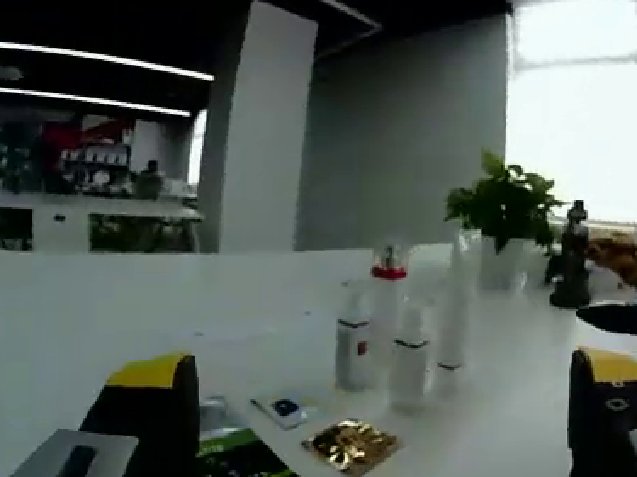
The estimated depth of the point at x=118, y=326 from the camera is 47 cm.
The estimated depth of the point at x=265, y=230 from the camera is 297 cm.
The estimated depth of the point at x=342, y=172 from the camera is 359 cm.
